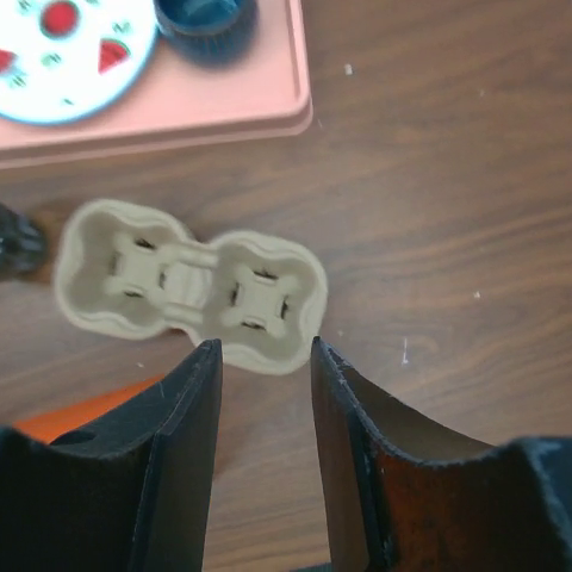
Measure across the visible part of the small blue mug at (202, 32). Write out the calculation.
True span ≈ 7.4 cm
Opposite edges: (162, 32), (253, 32)
Apparent span = 253 − 162 = 91 px
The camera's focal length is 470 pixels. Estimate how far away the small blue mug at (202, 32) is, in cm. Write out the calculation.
Depth = focal length × true span ÷ apparent span = 470 × 7.4 ÷ 91 = 38.2 cm
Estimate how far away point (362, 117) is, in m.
0.434
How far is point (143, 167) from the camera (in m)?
0.444
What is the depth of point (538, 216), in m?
0.425
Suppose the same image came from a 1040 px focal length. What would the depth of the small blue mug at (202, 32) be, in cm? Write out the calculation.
Depth = focal length × true span ÷ apparent span = 1040 × 7.4 ÷ 91 = 84.6 cm
